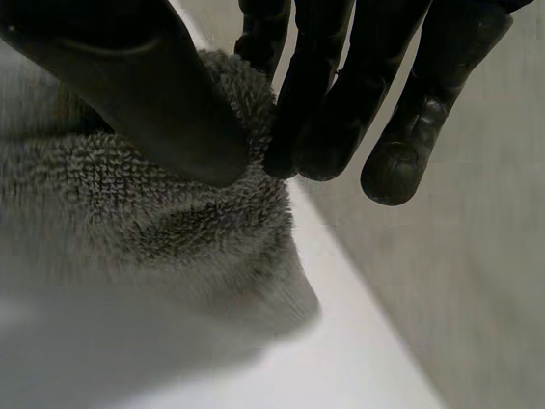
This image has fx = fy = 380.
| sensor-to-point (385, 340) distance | 572 millimetres. |
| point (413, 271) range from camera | 614 millimetres. |
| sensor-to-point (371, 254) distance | 643 millimetres. |
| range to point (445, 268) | 593 millimetres. |
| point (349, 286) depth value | 593 millimetres. |
